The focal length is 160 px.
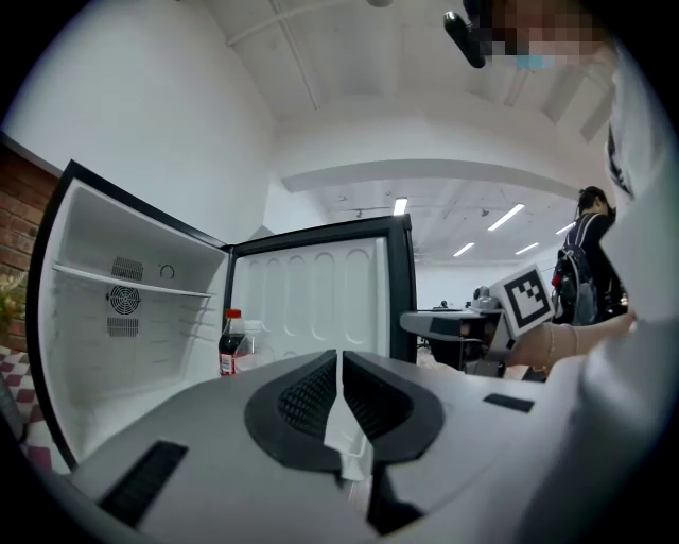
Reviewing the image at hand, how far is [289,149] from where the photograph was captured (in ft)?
4.40

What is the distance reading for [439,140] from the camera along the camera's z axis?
1.01 metres

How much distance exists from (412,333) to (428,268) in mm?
5438

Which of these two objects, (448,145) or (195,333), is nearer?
(195,333)

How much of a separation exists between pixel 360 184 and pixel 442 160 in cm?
183.9

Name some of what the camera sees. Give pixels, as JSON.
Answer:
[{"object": "round fan grille", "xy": [123, 300]}, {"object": "red label", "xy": [228, 366]}]

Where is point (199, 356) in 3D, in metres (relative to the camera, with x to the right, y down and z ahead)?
(-0.393, 0.243, 0.336)

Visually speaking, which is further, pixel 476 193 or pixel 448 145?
pixel 476 193

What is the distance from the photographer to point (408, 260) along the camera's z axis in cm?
21.8

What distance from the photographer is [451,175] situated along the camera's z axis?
112.8 cm

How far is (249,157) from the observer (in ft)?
3.67

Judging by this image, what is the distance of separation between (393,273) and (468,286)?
5.92m

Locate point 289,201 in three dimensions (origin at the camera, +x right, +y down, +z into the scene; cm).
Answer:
(-47.7, -66.4, 142.8)

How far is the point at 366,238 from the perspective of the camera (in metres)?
0.23

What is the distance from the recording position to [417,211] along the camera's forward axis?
3.44 meters

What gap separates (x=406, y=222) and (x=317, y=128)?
5.873 ft

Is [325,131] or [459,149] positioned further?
[325,131]

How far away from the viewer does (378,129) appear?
3.767ft
